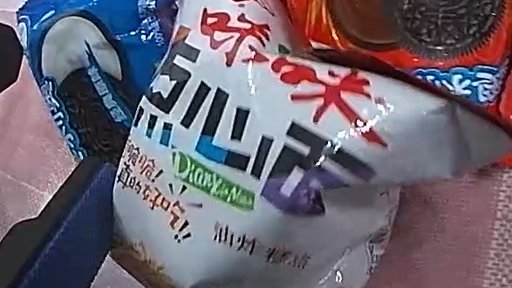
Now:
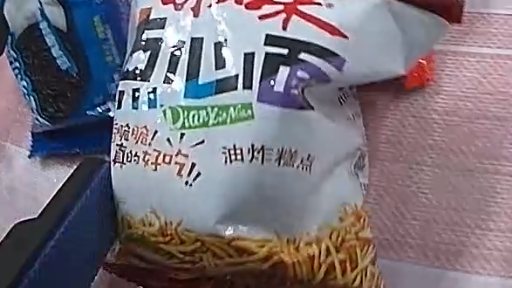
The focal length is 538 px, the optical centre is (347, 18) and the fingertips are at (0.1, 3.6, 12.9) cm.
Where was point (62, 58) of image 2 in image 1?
[116, 109]
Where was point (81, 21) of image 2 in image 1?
[139, 66]
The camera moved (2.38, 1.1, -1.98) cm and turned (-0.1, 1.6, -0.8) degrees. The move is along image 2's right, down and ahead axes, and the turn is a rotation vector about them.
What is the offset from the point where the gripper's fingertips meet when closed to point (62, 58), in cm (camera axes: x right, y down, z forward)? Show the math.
In image 1: (116, 109)
Lens distortion: noticeable, but triangulation still works here
With the camera's turn undone = (116, 109) rotated by (0.1, -1.6, 0.8) degrees = (97, 106)
Disparity in y = 106 - 58 = 48 px
Pixels from centre = 106 - 18 = 88 px
Depth = (focal length * move down - pixels from centre * move ahead) / disparity = (538 * 1.1 - 88 * (-1.98)) / 48 = (591.8 - (-174.24)) / 48 = 766.04 / 48 = 16.0 cm
Right of the camera ~ -9.5 cm
Down from the camera ~ 1.3 cm
Offset = (right, down, depth) - fingertips = (-9.5, 1.3, 16.0) - (0.1, 3.6, 12.9) = (-9.6, -2.3, 3.1) cm
Between the fingers? no
